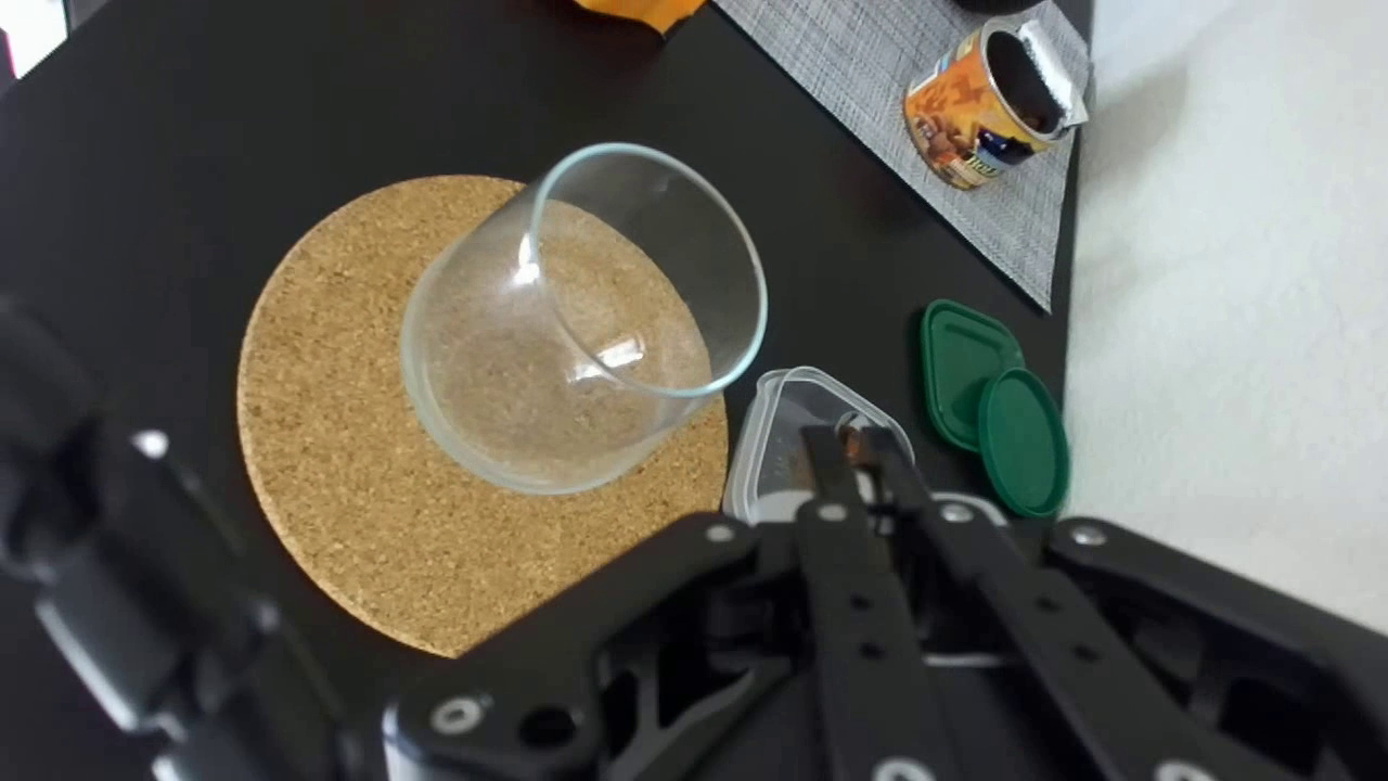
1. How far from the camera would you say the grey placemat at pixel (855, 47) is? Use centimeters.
About 49.6 cm.
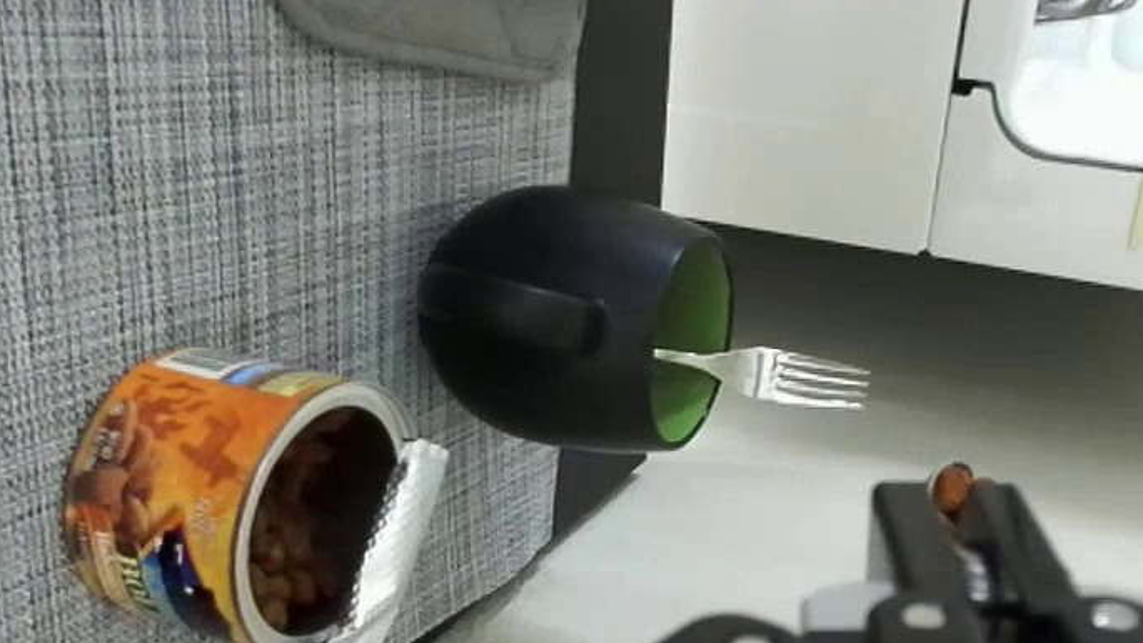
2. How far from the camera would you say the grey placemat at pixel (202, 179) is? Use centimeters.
About 36.8 cm.
